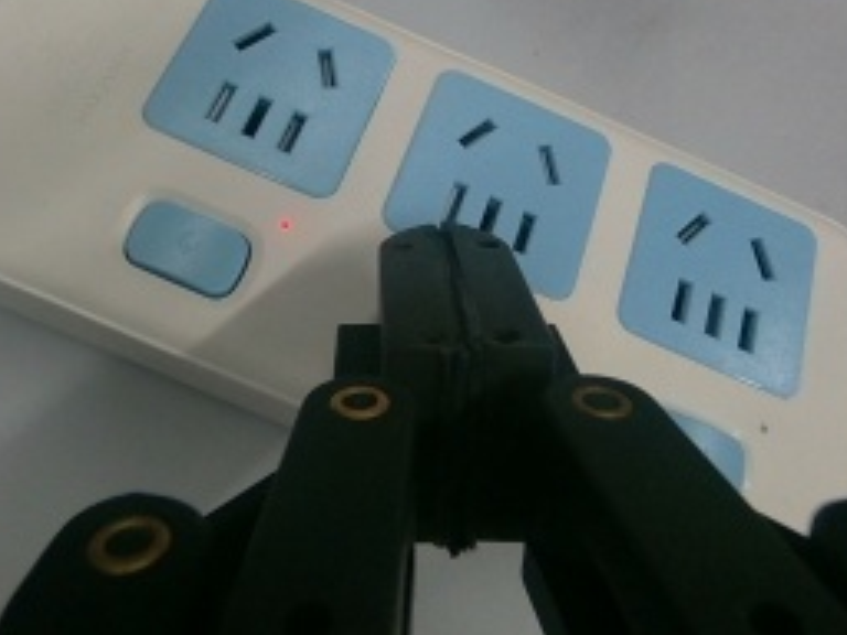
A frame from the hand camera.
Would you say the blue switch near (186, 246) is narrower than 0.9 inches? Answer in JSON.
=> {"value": true}
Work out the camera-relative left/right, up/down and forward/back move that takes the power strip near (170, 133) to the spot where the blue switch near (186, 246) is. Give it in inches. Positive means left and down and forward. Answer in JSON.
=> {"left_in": -0.2, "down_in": 0.7, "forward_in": -0.2}
